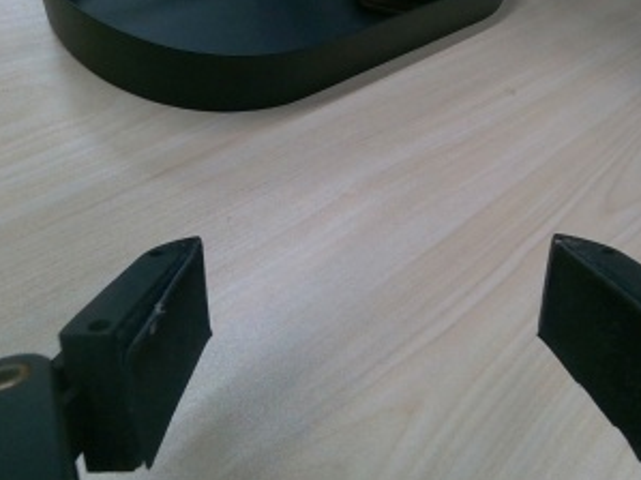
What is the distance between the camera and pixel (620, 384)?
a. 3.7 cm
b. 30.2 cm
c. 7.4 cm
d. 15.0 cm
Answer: c. 7.4 cm
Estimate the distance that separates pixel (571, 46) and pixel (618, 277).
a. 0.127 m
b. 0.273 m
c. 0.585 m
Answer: b. 0.273 m
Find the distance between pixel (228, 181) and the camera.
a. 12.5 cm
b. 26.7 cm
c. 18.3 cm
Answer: c. 18.3 cm
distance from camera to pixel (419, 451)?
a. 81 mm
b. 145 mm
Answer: b. 145 mm
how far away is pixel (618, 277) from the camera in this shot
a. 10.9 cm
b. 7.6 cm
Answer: b. 7.6 cm
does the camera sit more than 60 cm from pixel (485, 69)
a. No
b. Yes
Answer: a. No
